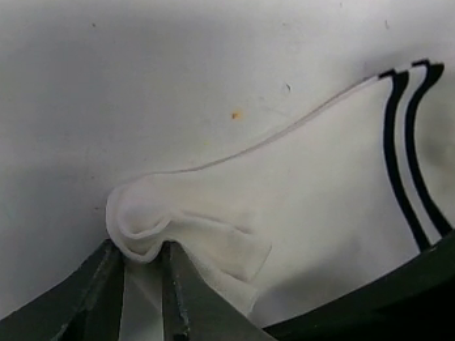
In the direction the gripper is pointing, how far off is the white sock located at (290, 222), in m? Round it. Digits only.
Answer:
0.03
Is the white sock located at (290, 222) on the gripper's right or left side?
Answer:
right
